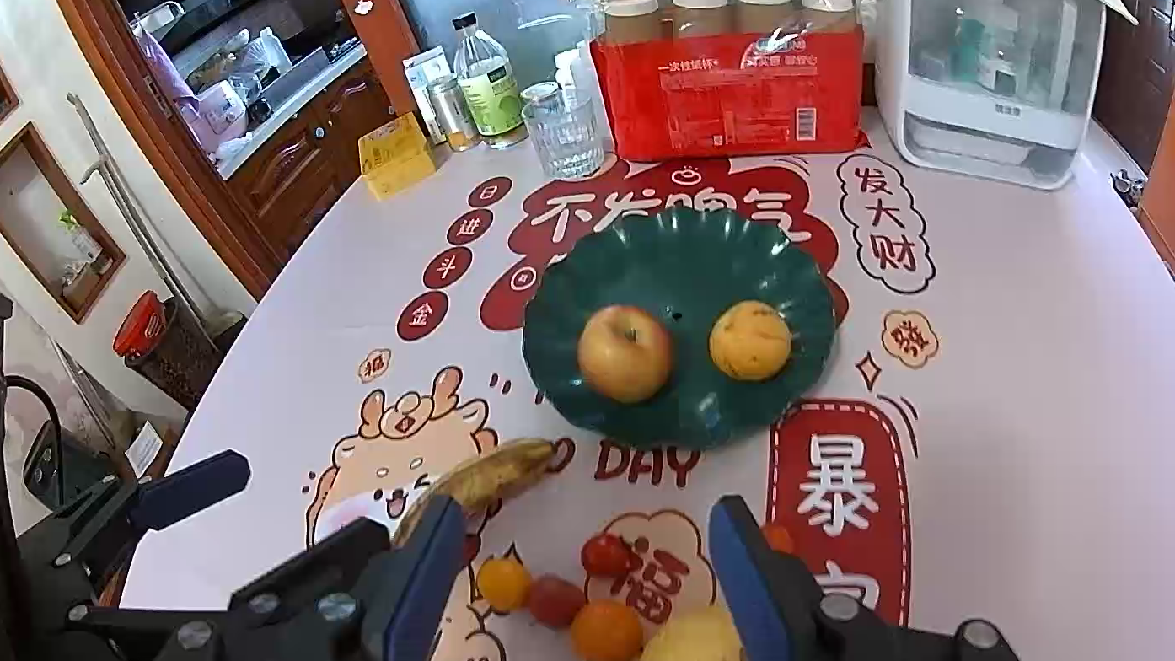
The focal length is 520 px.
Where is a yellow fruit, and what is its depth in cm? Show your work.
Pixel: (751, 341)
Edges: (720, 316), (781, 369)
Size in the image = √((781 - 720)² + (369 - 316)²) = 81 px
True size ≈ 5.4 cm
Distance = focal length · true size / size in the image = 520 · 5.4 / 81 = 34.7 cm
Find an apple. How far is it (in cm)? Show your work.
Pixel: (625, 353)
Edges: (581, 332), (669, 376)
Size in the image = √((669 - 581)² + (376 - 332)²) = 98 px
True size ≈ 6.5 cm
Distance = focal length · true size / size in the image = 520 · 6.5 / 98 = 34.5 cm
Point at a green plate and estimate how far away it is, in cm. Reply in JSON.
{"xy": [804, 271], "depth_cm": 37.5}
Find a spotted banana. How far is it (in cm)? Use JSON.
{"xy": [501, 470], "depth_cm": 32.8}
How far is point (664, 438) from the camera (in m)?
0.322
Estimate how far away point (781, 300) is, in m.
0.376
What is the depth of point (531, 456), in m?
0.333
